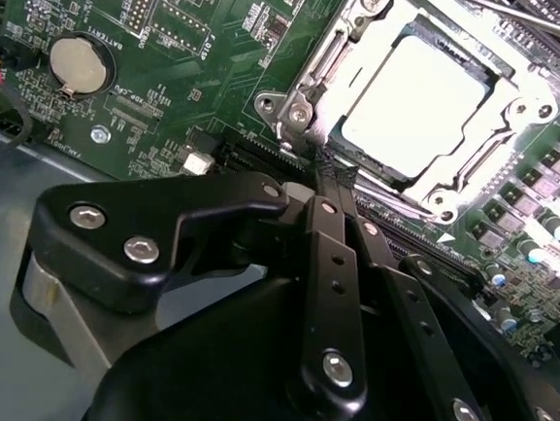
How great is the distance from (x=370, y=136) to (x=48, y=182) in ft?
0.416

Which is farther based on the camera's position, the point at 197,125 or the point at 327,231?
the point at 197,125

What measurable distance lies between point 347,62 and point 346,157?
0.038 m

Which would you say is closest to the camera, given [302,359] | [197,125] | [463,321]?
[302,359]

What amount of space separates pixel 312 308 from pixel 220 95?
10.3 cm

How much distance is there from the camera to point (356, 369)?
66 mm

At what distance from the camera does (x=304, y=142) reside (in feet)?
0.507

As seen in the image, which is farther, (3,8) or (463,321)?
(3,8)

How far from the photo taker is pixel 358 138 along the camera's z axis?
0.485 ft

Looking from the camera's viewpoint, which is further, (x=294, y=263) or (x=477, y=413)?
(x=294, y=263)

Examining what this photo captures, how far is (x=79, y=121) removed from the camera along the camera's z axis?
0.158 metres

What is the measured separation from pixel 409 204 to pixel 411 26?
72 mm

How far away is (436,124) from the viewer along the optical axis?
0.475 ft

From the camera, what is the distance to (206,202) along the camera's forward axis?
9.5cm

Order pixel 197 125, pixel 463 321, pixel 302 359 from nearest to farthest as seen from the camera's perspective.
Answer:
1. pixel 302 359
2. pixel 463 321
3. pixel 197 125

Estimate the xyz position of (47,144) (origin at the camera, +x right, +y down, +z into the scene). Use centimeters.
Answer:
(-9.8, -2.8, 16.3)

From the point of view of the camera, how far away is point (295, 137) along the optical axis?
0.154 meters

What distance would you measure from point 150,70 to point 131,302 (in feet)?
0.345

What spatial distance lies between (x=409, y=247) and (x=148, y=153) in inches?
4.85

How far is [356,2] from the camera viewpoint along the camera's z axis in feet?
0.417

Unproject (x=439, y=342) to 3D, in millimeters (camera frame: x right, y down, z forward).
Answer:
(33, 27, 78)

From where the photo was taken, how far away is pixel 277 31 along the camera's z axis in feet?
0.452

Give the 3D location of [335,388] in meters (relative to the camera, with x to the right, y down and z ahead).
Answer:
(0.009, 0.028, 0.061)
